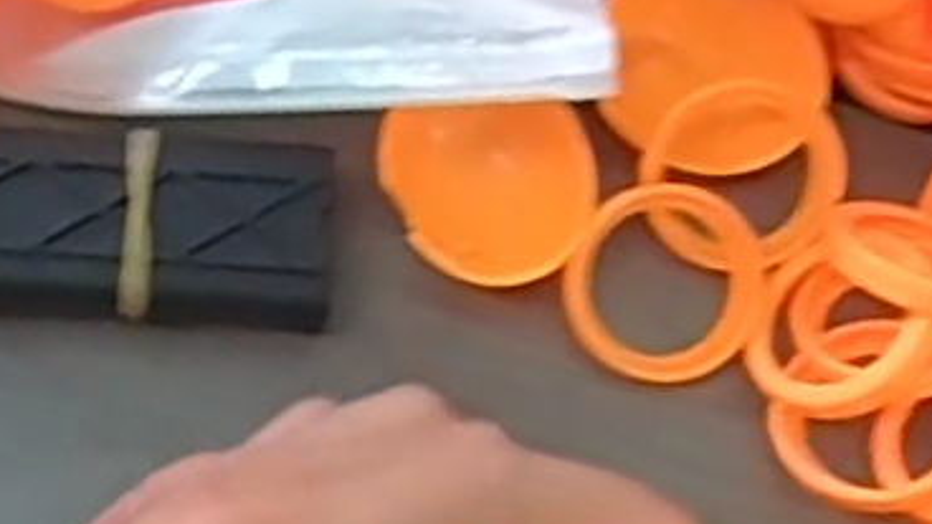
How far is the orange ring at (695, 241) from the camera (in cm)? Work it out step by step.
Edges: (560, 282), (767, 282)
Physical span ≈ 3.7 cm
Apparent span = 767 − 560 = 207 px
Focal length ≈ 1550 px
Distance = focal length × physical span ÷ apparent span = 1550 × 3.7 ÷ 207 = 27.7 cm
